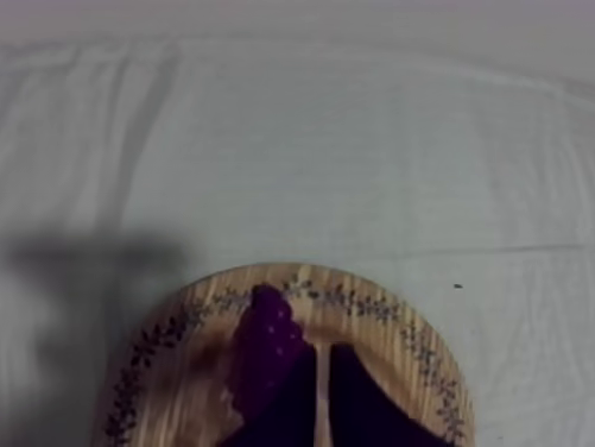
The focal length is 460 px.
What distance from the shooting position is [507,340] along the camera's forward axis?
1.358ft

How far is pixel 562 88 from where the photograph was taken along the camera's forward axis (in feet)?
1.696

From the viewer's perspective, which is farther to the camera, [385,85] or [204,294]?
[385,85]

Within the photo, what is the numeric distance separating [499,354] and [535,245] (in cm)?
12.6

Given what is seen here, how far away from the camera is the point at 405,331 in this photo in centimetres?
40.7

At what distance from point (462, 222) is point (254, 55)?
0.903 ft

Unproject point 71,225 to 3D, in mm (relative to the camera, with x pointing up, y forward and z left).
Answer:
(-1, 389, 209)

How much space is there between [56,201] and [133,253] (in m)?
0.095

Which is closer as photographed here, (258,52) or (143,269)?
(143,269)

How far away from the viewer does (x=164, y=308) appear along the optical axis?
1.253 feet

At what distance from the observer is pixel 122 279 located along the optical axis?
1.258 feet

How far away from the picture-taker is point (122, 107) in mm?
428

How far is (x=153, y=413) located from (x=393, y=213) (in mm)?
288

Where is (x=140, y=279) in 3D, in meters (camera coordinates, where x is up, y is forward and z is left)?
(-0.049, 0.386, 0.138)

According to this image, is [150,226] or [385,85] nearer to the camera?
[150,226]

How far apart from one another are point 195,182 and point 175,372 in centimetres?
17.3

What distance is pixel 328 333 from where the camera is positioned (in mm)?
400

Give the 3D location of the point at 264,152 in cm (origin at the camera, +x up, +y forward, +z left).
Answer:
(6.8, 43.7, 3.2)

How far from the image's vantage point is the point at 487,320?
1.371 ft

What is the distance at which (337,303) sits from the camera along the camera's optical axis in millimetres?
407

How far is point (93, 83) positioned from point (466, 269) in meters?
0.425
